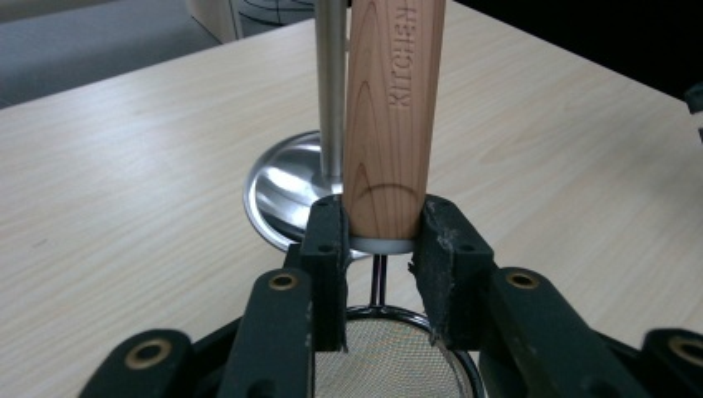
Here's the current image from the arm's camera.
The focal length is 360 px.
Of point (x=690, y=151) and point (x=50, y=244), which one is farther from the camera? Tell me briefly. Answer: As for point (x=50, y=244) and point (x=690, y=151), the farther away is point (x=690, y=151).
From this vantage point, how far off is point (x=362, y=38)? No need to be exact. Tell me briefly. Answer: The camera sees point (x=362, y=38) at a depth of 9 centimetres.
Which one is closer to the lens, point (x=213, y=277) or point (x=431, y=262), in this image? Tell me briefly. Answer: From the camera's viewpoint, the closer of point (x=213, y=277) and point (x=431, y=262) is point (x=431, y=262).
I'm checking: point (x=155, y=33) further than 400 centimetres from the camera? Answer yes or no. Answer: no
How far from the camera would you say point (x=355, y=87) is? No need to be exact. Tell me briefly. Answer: Relative to the camera, point (x=355, y=87) sits at a depth of 9 centimetres.
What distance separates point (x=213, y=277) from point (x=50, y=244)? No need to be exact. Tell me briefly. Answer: Between point (x=213, y=277) and point (x=50, y=244), the distance is 12 centimetres.
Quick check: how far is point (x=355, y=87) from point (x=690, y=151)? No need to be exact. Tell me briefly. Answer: The Euclidean distance from point (x=355, y=87) to point (x=690, y=151) measures 45 centimetres.
